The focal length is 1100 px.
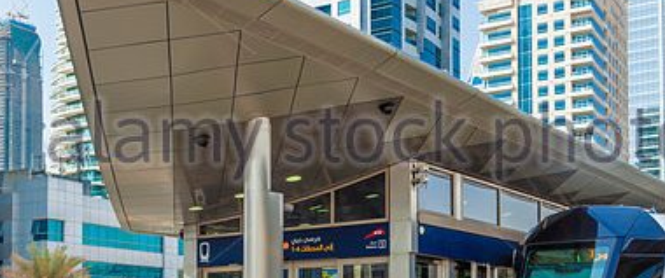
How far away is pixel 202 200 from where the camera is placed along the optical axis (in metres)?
17.7

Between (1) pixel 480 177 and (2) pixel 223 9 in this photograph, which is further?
(1) pixel 480 177

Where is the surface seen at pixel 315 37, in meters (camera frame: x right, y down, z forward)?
(-0.16, -0.99, 10.80)

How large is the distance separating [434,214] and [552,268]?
2706mm

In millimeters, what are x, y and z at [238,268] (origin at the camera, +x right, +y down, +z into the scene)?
(-1589, 2200, 18689)

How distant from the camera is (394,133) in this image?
47.5 feet

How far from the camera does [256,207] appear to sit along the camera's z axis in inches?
477

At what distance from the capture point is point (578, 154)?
17.2 metres

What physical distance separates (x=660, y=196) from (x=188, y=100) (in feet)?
44.7

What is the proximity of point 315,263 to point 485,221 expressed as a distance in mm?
2922

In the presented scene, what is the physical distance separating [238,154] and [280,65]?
337 cm

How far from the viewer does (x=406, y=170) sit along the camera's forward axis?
15.8m

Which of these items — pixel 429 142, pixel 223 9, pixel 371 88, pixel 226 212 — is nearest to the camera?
pixel 223 9

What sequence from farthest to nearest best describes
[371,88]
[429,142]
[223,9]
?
[429,142] → [371,88] → [223,9]

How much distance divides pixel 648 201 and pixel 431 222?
8862mm

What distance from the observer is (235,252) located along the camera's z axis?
18759mm

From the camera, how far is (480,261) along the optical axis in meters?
17.3

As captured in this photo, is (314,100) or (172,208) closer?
(314,100)

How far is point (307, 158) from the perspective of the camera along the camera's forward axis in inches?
591

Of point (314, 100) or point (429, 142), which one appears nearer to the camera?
point (314, 100)

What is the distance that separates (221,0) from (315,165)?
240 inches

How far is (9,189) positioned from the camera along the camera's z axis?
79687 millimetres

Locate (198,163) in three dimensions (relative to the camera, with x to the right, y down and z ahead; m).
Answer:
(-1.83, 0.34, 15.07)
